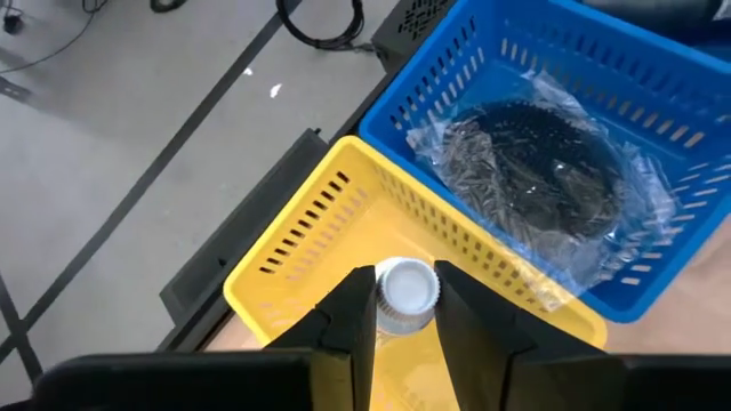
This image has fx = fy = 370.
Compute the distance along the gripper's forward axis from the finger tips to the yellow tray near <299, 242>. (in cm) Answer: 10.2 cm in the pointing direction.
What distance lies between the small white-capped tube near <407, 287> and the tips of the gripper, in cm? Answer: 1.7 cm away.
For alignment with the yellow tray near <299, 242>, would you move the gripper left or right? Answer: It's left for the yellow tray near <299, 242>.
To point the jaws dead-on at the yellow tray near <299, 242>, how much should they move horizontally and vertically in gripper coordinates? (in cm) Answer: Go 5.1 cm to the left and 3.8 cm down.
